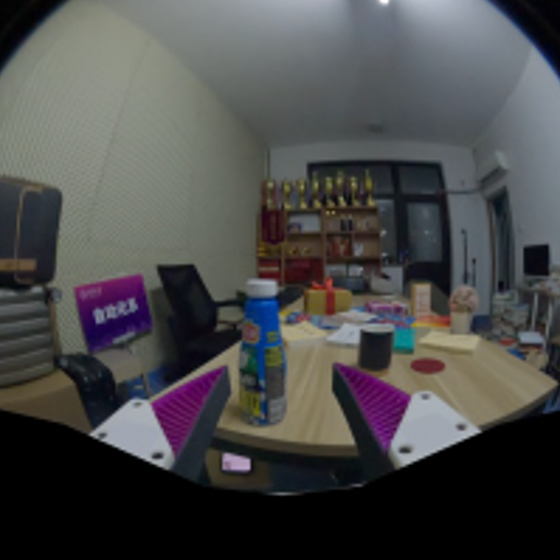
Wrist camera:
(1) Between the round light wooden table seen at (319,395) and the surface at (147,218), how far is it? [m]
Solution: 1.761 metres
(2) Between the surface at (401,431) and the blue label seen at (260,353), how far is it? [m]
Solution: 0.269 metres
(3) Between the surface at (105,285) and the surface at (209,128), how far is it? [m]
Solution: 1.960 metres
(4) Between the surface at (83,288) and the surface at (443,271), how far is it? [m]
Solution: 4.294 metres
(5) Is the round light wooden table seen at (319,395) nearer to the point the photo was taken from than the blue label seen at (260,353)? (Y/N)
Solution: N
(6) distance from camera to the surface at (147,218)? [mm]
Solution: 1635 millimetres
